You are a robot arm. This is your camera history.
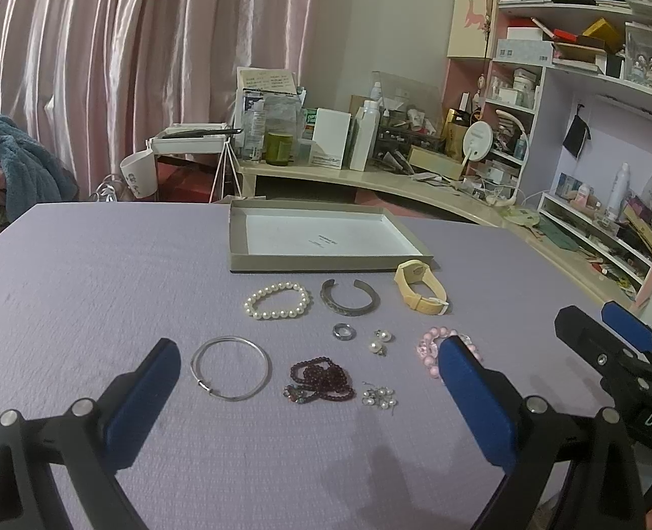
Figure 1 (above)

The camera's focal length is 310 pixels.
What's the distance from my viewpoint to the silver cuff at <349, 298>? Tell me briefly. 37.3 centimetres.
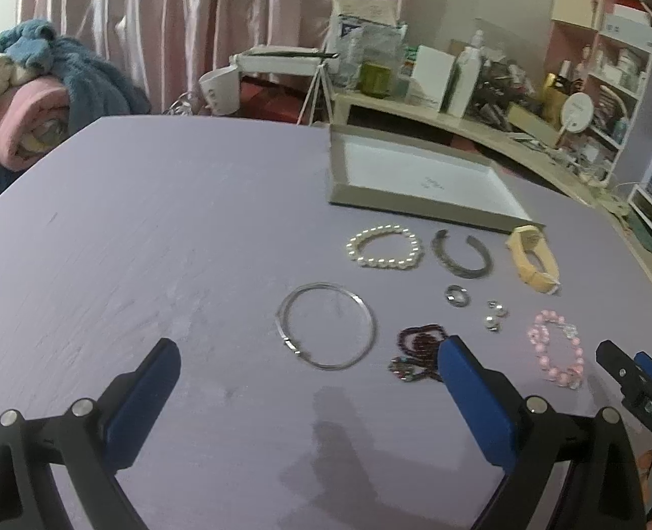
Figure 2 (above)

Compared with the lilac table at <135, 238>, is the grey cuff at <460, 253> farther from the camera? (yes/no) Yes
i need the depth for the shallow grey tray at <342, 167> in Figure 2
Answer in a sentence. The depth is 38.8 centimetres.
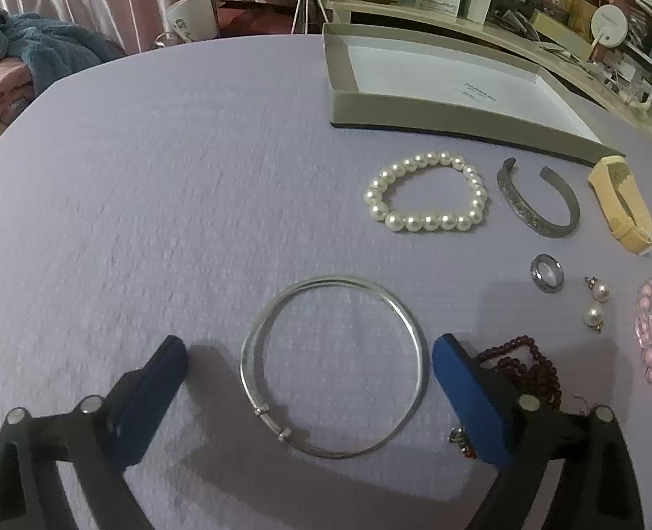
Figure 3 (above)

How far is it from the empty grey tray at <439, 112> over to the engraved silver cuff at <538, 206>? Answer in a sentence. I'd say 8.9 centimetres.
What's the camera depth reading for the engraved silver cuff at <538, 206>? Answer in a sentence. The camera is 16.5 centimetres from the engraved silver cuff at <538, 206>.
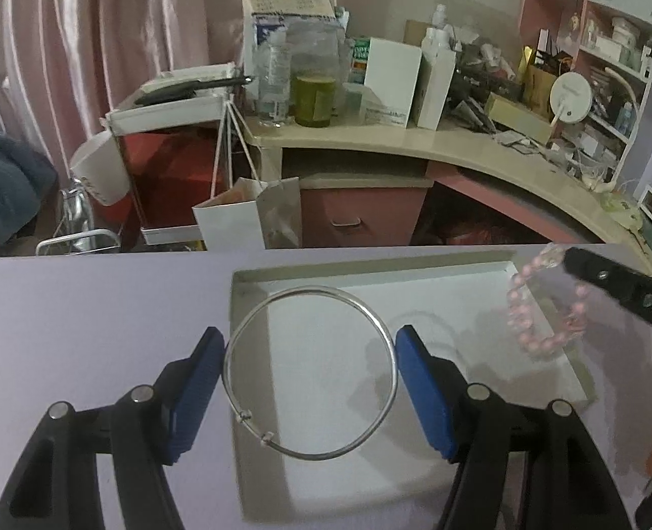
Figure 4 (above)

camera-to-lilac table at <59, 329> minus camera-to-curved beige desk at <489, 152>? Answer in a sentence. Depth difference is -40.4 centimetres.
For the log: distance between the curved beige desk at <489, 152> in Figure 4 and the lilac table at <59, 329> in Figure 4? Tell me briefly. About 80.1 centimetres apart.
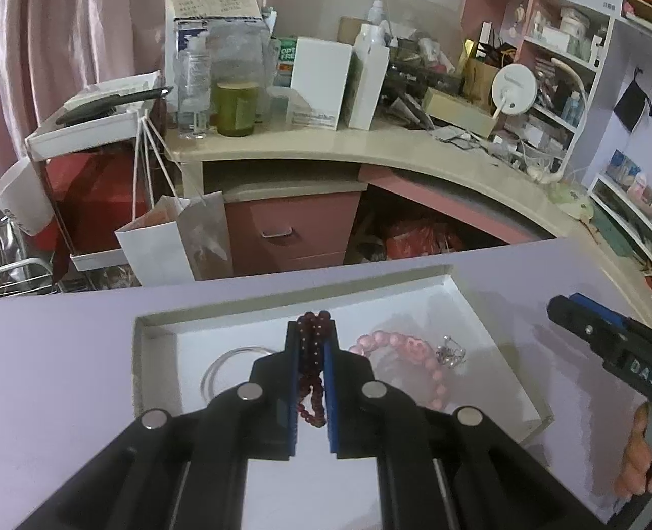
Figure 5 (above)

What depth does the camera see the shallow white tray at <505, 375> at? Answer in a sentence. The depth is 24.1 centimetres.
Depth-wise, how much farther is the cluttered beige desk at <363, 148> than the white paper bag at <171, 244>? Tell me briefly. By about 12.7 centimetres.
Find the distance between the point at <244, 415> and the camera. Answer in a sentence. I'd say 6.6 centimetres.
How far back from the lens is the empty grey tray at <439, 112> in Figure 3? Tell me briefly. Approximately 17.7 centimetres.
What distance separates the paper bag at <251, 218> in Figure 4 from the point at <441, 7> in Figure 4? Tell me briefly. About 85.0 centimetres apart.
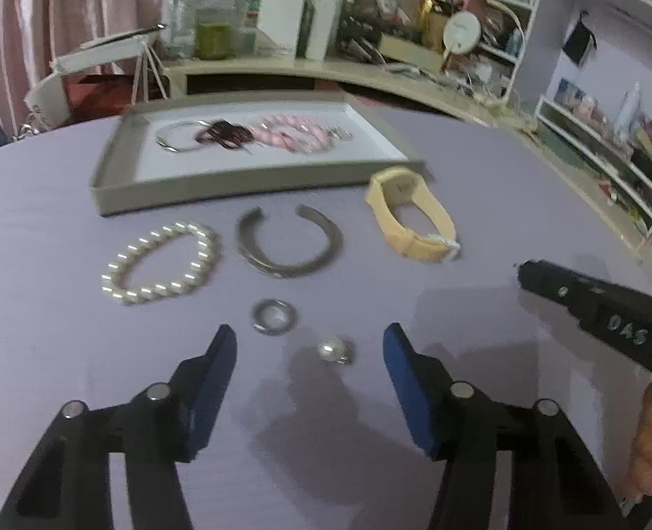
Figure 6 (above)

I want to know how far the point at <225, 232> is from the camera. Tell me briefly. Approximately 20.5 centimetres.
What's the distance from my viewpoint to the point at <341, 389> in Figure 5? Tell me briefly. 7.9 centimetres, roughly.
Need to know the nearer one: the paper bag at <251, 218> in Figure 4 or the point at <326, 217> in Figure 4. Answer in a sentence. It's the paper bag at <251, 218> in Figure 4.
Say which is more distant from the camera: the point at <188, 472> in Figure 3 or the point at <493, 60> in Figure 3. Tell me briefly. The point at <493, 60> in Figure 3, I'd say.
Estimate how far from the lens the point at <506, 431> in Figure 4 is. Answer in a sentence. I'd say 5.6 centimetres.
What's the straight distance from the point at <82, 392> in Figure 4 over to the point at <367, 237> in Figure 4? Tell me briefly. Estimated: 66.1 centimetres.
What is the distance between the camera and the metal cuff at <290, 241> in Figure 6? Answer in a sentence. The depth is 21.1 centimetres.
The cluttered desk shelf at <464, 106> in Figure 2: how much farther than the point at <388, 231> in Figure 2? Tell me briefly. 48.2 centimetres, approximately.
